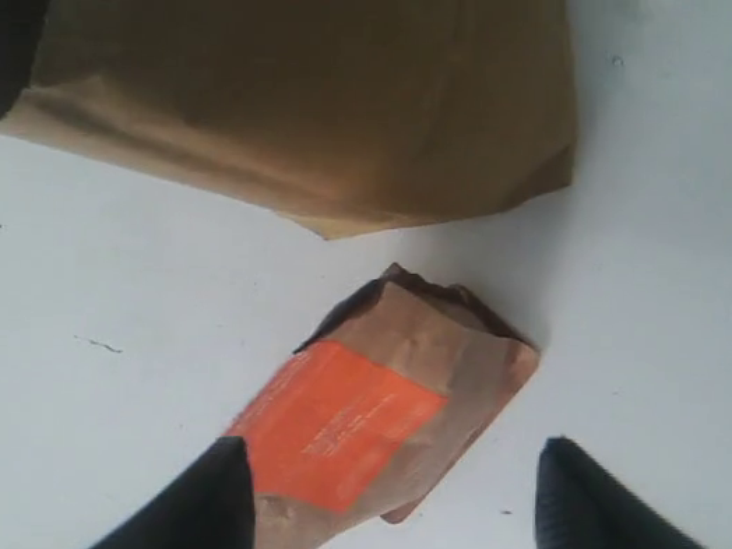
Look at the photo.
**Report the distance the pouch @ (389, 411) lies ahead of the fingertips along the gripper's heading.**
13.1 centimetres

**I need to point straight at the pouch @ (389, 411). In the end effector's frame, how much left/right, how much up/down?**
left 0.1 centimetres, down 5.9 centimetres

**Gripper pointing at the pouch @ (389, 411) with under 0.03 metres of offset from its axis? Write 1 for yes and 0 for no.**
0

